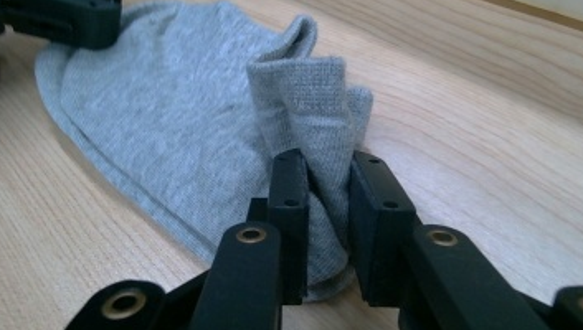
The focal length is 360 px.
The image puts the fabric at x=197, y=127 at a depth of 125 mm.
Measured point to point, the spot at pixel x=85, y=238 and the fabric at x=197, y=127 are 56 mm apart.
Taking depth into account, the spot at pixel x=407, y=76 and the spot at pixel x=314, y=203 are 70 mm apart.
